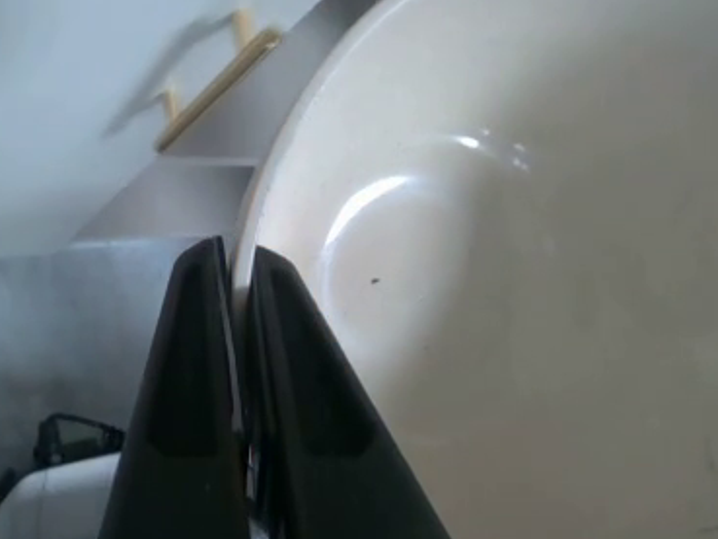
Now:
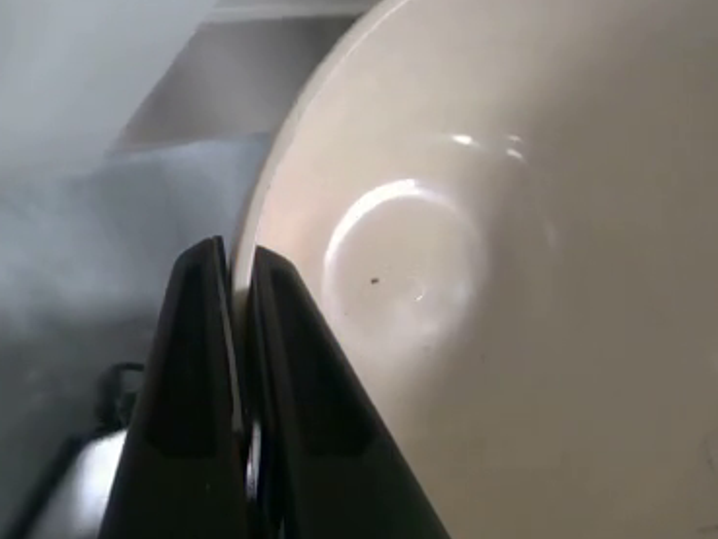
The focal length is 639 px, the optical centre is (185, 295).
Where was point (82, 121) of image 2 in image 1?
[50, 221]
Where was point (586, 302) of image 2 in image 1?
hidden
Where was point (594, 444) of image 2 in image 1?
hidden
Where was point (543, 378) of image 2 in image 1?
hidden
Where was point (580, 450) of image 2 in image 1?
hidden
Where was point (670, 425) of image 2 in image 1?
hidden
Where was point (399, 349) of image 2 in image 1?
hidden
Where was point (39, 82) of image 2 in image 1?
[22, 197]
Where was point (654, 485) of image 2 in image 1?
hidden
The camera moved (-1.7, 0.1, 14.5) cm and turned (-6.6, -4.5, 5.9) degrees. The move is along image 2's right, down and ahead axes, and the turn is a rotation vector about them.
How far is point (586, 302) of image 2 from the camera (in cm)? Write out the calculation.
Same point in image 1: hidden, so can't triangulate
Estimated depth ≈ 17.3 cm
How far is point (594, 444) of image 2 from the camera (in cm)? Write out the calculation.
Same point in image 1: hidden, so can't triangulate
Estimated depth ≈ 16.6 cm
